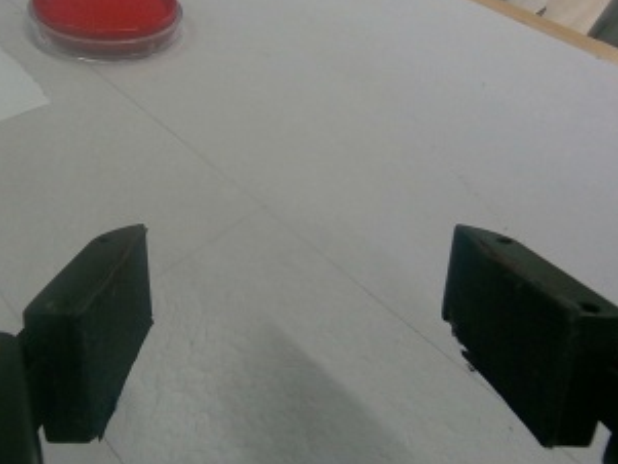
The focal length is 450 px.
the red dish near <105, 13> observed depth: 22 cm
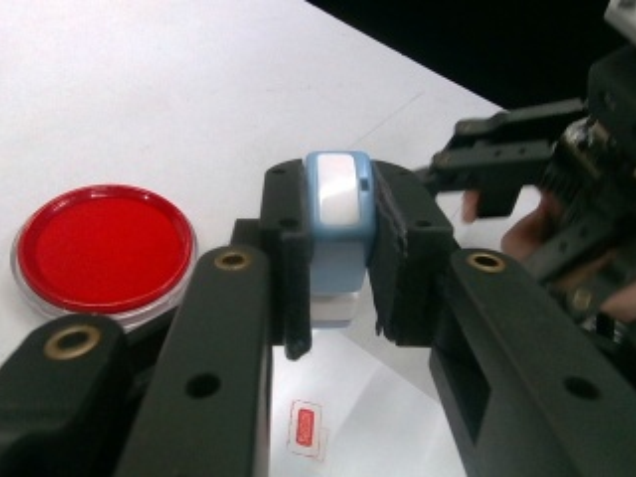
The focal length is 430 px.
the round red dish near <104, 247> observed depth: 20 cm
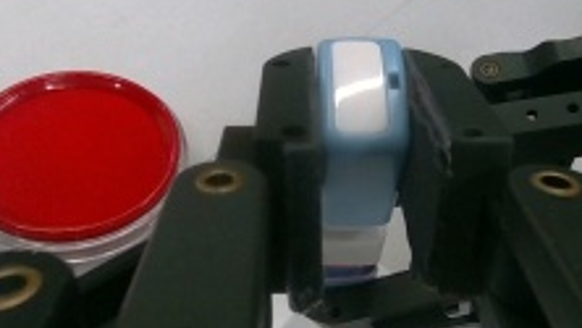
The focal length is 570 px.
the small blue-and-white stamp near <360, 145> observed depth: 10 cm
